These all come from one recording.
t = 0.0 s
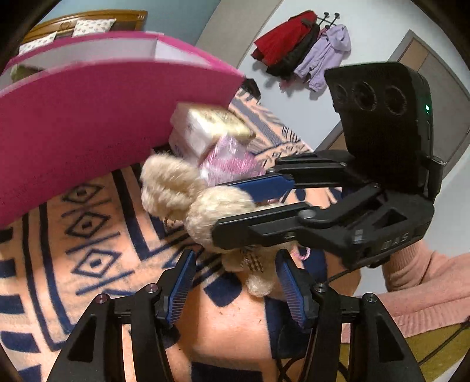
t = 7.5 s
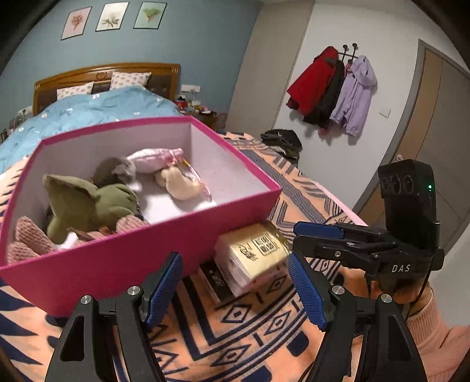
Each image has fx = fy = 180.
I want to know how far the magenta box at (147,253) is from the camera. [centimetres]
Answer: That's 11.9 centimeters.
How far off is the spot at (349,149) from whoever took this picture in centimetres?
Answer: About 116.3 centimeters from the camera.
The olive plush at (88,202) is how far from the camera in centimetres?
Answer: Maybe 13.9 centimeters.
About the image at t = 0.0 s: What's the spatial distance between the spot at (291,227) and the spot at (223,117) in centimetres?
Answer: 11.8 centimeters
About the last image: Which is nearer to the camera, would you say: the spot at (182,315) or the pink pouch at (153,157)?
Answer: The spot at (182,315) is closer to the camera.
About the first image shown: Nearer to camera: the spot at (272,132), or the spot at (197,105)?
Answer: It's the spot at (197,105).
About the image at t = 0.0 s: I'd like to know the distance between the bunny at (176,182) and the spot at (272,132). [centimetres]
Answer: Roughly 32.6 centimeters in a straight line.
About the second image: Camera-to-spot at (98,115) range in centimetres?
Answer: Somewhere near 72.1 centimeters.
